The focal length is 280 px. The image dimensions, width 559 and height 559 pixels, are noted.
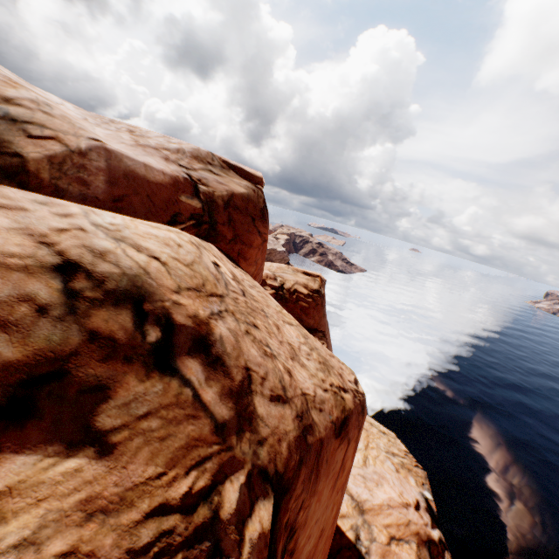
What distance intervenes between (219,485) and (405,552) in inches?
504

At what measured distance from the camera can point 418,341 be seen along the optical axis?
73375mm

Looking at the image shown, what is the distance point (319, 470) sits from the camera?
20.4 feet

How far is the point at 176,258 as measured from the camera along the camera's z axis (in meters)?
5.63

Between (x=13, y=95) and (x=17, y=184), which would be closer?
(x=17, y=184)

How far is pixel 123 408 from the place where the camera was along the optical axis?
3.18 m

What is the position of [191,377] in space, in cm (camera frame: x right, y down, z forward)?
(-127, 142, 404)

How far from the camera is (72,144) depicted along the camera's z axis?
269 inches

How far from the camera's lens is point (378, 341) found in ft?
220

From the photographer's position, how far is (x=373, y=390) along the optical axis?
157ft

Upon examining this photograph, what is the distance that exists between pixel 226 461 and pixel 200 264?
13.4 ft

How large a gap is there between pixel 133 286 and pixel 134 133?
981 centimetres

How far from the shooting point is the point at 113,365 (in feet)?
10.8

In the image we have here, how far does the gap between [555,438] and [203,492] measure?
2785 inches

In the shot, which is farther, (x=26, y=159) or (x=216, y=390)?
(x=26, y=159)

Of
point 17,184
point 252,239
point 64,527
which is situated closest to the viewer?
point 64,527

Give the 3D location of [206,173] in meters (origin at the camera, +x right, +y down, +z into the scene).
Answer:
(-3.09, -4.49, 11.83)

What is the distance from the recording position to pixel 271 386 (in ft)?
18.0

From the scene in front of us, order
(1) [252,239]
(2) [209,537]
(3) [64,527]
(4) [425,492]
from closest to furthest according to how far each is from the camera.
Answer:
(3) [64,527] → (2) [209,537] → (1) [252,239] → (4) [425,492]

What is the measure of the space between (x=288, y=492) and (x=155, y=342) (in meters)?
3.56

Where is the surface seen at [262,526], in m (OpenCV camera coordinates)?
(-0.23, 3.28, 3.71)

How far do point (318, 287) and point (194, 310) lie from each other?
89.8 ft

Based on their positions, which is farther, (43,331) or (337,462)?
(337,462)
